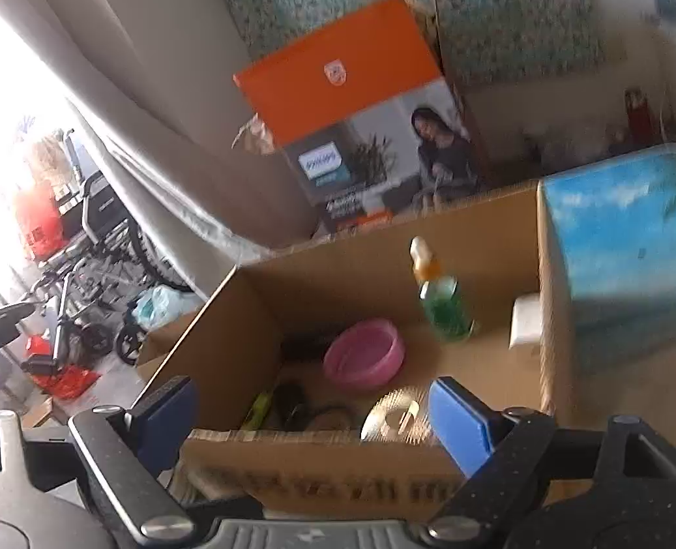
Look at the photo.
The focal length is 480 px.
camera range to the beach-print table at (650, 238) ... 41cm.
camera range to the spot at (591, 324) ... 37cm.
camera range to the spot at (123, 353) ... 180cm.
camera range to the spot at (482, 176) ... 116cm.
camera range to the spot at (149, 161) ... 136cm.
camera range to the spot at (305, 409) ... 44cm.
